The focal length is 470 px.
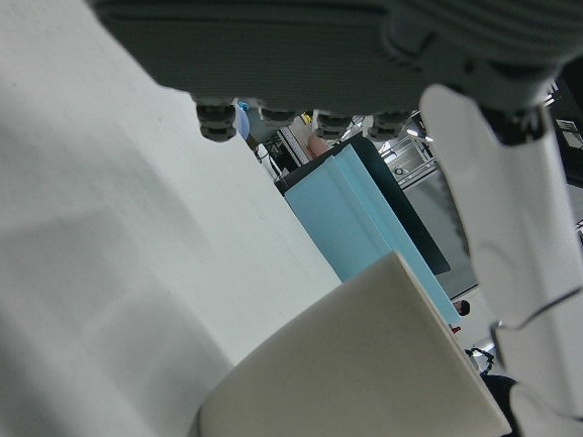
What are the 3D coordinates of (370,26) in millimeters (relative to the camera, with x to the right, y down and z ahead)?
(13, -31, 76)

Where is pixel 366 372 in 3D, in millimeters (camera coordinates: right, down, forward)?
(25, 52, 156)

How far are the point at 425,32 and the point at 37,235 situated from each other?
0.517 ft

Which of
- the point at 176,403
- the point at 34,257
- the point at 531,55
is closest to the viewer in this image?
the point at 531,55

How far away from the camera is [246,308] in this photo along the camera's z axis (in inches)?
12.22

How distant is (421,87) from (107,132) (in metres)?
0.233

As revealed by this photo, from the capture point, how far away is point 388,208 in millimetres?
719

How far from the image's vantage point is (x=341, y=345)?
164 mm

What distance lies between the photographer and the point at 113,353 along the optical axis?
0.570 ft

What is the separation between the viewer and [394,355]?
154mm

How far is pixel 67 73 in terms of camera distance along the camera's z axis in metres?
0.273

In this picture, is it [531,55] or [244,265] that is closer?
[531,55]

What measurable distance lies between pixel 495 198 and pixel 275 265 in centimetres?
35.7

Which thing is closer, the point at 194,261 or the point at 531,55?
the point at 531,55

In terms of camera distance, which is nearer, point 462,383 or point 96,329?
point 462,383

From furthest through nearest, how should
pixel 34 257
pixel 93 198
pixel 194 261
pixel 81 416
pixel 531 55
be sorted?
1. pixel 194 261
2. pixel 93 198
3. pixel 34 257
4. pixel 81 416
5. pixel 531 55

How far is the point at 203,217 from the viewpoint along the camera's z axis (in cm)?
33.6

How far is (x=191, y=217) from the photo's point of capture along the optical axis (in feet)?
1.038

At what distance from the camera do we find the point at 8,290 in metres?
0.148

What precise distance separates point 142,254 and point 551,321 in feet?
0.628

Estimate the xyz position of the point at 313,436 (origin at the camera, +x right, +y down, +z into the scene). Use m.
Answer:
(0.008, 0.074, 0.159)

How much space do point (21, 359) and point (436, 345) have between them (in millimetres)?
127

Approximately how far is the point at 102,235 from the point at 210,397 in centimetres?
8.6
